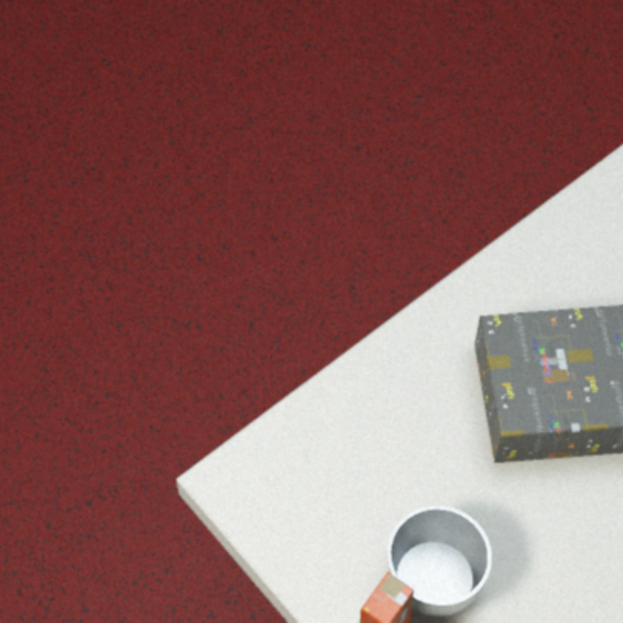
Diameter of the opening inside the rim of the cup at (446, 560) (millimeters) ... 61
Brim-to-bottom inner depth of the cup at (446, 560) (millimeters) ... 41
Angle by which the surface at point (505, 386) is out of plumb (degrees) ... 90
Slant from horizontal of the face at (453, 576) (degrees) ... 0
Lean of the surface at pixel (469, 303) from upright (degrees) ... 90
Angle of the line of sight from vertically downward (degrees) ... 30
